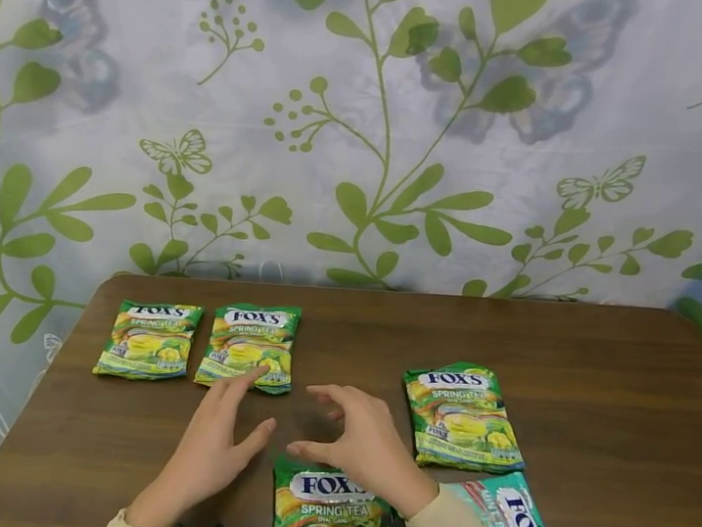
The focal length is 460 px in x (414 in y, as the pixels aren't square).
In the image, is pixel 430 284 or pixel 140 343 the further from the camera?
pixel 430 284

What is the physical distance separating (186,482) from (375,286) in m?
0.511

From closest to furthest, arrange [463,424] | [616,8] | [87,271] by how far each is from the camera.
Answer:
[616,8]
[463,424]
[87,271]

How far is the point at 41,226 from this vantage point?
0.665 metres

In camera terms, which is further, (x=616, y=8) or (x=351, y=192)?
(x=351, y=192)

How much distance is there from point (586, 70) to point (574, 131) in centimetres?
8.2

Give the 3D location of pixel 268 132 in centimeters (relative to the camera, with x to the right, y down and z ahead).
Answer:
(-11.4, -20.2, 62.6)

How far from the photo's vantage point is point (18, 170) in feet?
1.954

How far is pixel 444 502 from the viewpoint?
41.7cm

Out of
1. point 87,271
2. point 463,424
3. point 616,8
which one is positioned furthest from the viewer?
point 87,271

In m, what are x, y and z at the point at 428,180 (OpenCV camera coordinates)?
(0.111, -0.134, 0.677)

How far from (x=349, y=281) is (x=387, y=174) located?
25.8 centimetres

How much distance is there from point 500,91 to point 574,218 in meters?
0.265

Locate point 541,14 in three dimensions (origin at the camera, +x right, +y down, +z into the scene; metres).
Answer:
(0.201, -0.293, 0.498)

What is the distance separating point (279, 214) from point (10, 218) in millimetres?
392

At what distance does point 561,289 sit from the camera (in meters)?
0.843

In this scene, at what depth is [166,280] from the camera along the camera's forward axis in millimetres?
797

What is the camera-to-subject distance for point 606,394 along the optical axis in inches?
27.48

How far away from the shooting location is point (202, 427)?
468mm

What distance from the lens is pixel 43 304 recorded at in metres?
0.711

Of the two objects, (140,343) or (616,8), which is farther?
(140,343)

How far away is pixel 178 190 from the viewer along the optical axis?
72.4 centimetres

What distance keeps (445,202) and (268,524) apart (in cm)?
51.2
